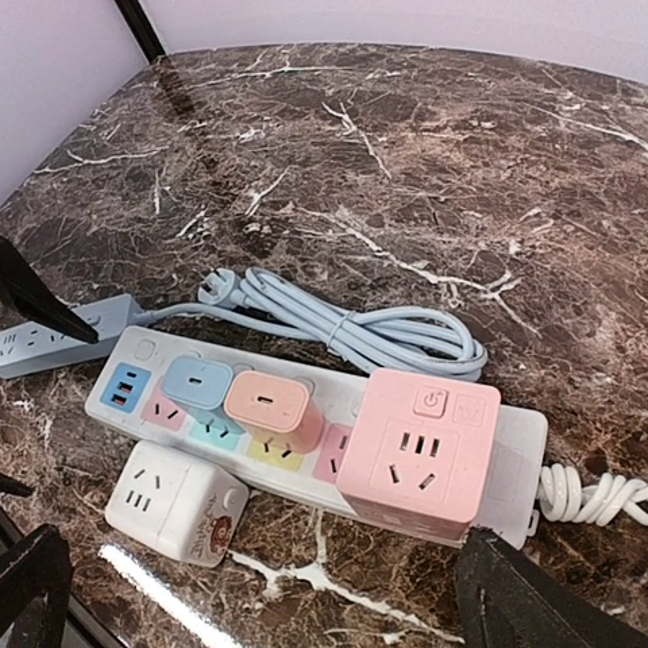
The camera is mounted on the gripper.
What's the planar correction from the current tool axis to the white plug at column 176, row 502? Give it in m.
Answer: 0.047 m to the left, 0.095 m down
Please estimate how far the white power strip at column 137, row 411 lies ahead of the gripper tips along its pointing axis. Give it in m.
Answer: approx. 0.186 m
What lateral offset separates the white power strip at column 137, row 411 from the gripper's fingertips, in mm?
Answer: 88 mm to the left
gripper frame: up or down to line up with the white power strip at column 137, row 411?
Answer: down
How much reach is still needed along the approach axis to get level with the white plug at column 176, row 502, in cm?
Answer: approx. 10.3 cm
